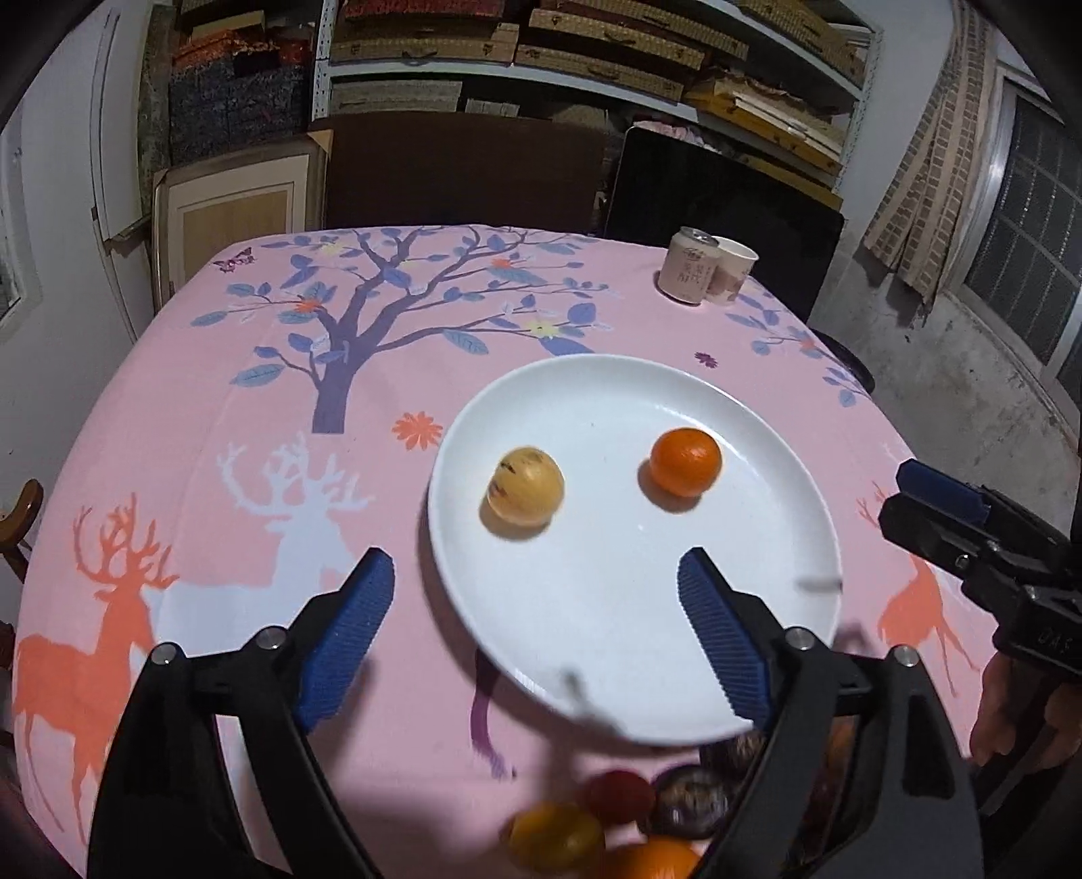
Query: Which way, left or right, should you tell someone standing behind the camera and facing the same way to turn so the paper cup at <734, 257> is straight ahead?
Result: Right
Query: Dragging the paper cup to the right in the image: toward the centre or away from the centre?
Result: Away from the centre
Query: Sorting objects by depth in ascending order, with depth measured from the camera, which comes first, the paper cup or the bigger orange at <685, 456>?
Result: The bigger orange
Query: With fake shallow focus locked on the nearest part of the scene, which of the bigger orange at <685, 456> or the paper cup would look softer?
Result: The paper cup
